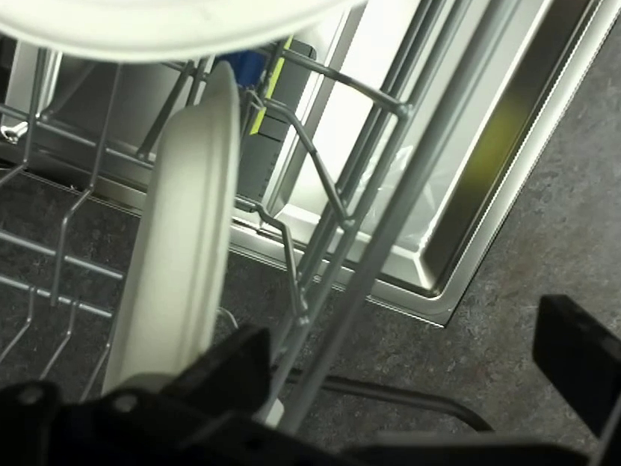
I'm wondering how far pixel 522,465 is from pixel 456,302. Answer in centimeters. That's roughly 63.3 cm.
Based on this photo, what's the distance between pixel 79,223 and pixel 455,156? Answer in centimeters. approx 58.3 cm
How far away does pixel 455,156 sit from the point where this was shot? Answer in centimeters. It's 66.9 cm away.
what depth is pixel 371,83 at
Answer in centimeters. Looks like 63.6 cm.
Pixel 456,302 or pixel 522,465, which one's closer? Looks like pixel 522,465.
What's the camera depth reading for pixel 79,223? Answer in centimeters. About 86.3 cm from the camera.
